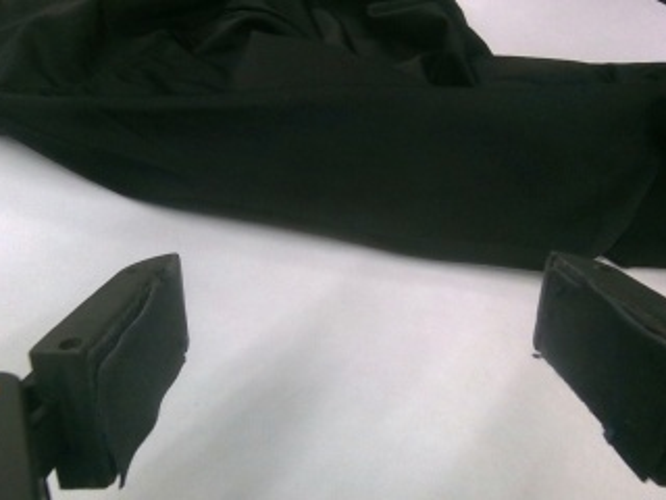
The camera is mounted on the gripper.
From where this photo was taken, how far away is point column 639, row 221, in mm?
217 mm
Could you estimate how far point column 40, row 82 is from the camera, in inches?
7.8 in
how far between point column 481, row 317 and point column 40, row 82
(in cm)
21.7 cm
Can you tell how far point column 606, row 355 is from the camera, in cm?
7.9 cm
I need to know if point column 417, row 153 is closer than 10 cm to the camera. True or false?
false
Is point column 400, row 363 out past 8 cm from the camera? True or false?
true
